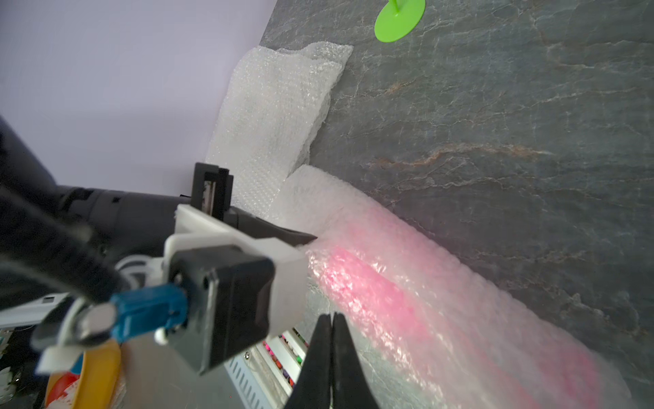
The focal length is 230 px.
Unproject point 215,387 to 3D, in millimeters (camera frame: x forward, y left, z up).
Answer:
(376, 185, -288)

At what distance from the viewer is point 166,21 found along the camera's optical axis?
18.59 inches

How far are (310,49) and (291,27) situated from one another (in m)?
0.11

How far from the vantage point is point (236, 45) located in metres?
0.57

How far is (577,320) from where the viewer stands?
0.580 ft

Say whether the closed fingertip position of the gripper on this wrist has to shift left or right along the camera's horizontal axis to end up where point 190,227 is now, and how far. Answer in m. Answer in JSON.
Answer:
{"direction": "left", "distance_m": 0.076}

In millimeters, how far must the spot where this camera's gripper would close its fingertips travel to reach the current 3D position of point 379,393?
184

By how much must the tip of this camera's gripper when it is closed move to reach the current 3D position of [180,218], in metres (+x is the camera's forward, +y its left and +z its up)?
(0.038, 0.087, 0.040)

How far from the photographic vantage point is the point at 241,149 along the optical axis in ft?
1.61

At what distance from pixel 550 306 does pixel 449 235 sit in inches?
3.50

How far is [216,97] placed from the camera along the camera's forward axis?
57.7 cm

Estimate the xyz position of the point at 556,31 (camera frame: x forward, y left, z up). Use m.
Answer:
(0.226, -0.226, 0.154)

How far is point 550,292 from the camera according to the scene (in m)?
0.19

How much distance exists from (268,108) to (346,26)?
20.0 cm

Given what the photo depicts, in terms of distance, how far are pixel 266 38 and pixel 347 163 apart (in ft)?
1.37

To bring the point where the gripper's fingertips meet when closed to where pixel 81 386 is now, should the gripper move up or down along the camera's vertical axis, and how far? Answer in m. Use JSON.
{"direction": "down", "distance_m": 0.328}

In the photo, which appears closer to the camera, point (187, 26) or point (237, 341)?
point (237, 341)

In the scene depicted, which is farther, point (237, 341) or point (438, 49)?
point (438, 49)

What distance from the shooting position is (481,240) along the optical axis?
0.731 ft

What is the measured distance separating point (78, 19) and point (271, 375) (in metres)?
0.63

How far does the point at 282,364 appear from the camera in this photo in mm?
319

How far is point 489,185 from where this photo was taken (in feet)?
0.75

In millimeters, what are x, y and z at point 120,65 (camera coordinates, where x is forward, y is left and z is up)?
(446, 408, 243)

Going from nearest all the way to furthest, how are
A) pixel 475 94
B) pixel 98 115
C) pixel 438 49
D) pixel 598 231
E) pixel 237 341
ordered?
pixel 237 341
pixel 598 231
pixel 475 94
pixel 438 49
pixel 98 115

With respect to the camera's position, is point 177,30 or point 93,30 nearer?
point 93,30

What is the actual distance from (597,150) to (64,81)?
74.4 cm

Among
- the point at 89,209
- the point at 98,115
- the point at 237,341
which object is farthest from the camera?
the point at 98,115
